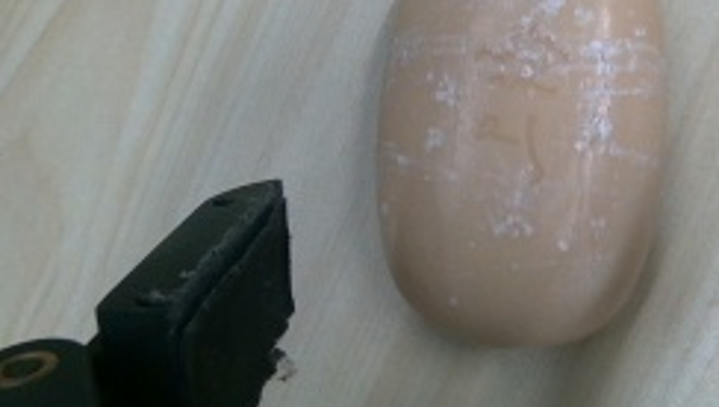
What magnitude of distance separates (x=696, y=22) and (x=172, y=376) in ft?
0.425

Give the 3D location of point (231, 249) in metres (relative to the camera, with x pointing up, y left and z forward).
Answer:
(-0.005, 0.015, 0.080)

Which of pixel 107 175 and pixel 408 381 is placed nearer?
pixel 408 381

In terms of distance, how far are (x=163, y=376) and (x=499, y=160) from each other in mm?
71

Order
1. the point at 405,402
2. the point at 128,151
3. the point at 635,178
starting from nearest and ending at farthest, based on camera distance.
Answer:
1. the point at 635,178
2. the point at 405,402
3. the point at 128,151

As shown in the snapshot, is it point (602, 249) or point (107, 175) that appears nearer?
point (602, 249)

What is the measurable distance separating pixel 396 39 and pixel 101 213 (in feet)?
0.288

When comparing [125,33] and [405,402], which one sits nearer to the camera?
[405,402]

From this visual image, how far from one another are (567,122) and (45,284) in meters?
0.133

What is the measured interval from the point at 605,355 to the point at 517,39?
0.072 meters

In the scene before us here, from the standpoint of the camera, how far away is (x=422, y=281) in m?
0.125

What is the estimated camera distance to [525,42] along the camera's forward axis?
0.118 m

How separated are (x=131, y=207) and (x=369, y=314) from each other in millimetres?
65

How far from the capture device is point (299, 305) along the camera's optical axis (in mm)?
155

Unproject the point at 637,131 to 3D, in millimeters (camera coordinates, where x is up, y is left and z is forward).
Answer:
(14, -53, 115)

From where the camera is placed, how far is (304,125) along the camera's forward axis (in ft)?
0.516

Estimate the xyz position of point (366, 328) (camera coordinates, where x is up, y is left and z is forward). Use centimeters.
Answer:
(-2.9, -0.2, 15.1)

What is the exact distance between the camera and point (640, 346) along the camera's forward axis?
5.30 inches

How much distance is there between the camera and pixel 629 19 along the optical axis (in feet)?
0.380

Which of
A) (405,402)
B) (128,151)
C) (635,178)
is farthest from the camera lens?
(128,151)

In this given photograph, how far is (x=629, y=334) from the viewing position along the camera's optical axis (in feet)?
0.444

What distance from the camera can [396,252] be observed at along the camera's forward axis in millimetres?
129

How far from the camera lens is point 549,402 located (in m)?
0.139
